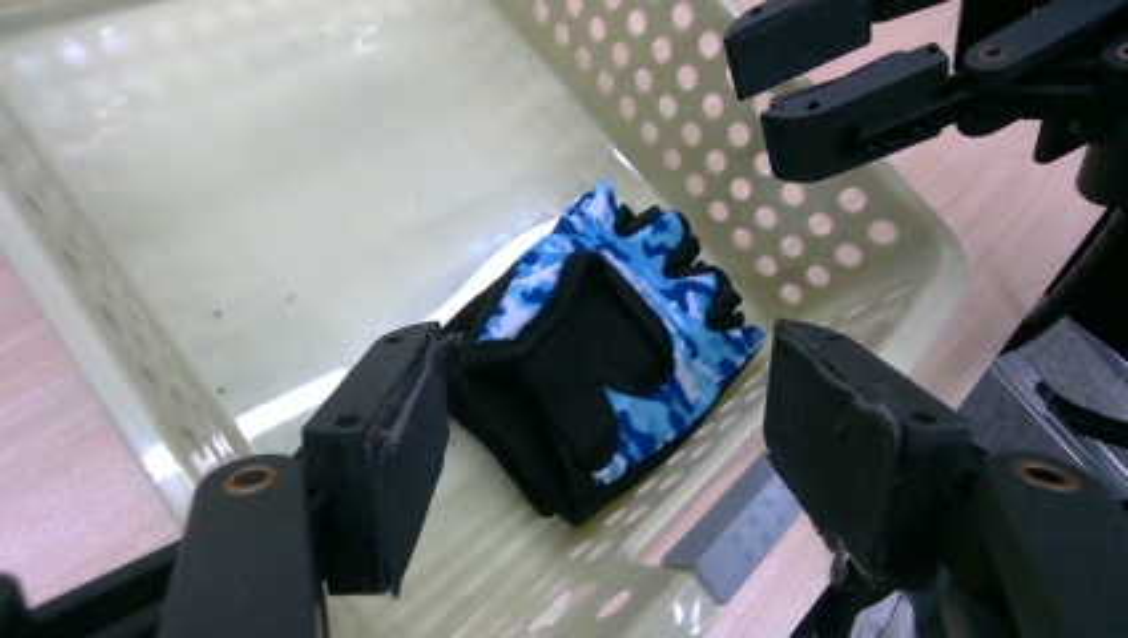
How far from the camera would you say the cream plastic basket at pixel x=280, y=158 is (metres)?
0.212 metres
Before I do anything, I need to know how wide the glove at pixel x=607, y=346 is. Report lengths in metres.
0.080 metres
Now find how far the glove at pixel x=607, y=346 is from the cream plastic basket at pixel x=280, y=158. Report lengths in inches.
5.5 inches
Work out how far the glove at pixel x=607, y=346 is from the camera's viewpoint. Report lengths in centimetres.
18.8 centimetres
